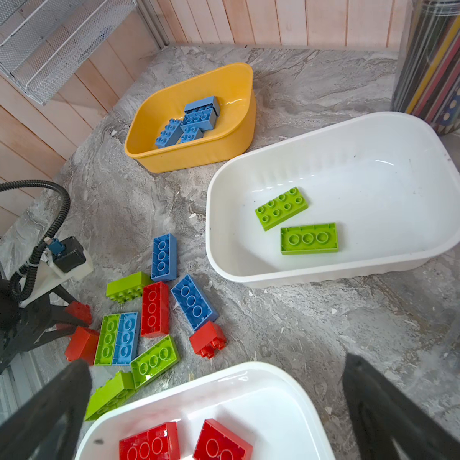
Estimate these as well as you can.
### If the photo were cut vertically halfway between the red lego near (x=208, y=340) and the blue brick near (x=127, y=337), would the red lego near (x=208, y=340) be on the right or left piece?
right

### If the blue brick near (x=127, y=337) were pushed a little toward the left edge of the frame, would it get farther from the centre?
yes

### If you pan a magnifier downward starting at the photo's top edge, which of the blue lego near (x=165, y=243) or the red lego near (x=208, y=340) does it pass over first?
the blue lego

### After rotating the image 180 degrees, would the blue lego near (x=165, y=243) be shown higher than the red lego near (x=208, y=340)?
no

